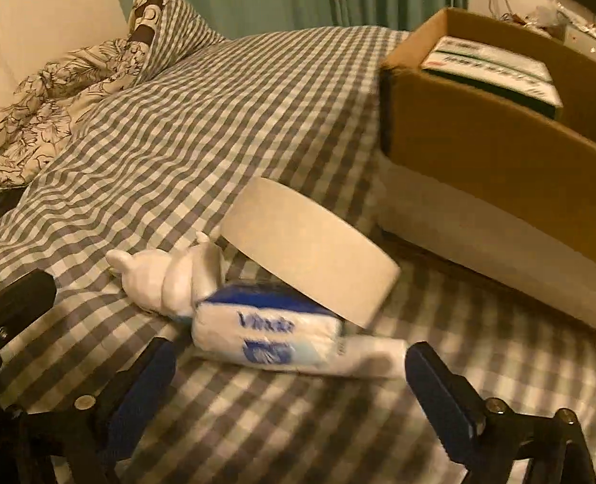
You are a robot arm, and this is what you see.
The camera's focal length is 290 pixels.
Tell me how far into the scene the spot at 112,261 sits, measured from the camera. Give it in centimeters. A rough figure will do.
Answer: 15cm, roughly.
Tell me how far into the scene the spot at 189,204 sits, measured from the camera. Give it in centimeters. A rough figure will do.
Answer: 21cm, roughly.
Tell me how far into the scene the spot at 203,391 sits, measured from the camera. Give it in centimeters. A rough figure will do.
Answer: 14cm, roughly.
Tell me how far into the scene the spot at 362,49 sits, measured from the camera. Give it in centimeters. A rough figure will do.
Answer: 35cm, roughly.
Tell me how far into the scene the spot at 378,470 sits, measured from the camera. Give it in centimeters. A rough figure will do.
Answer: 10cm, roughly.
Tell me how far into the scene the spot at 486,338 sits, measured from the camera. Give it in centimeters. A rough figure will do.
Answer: 12cm, roughly.
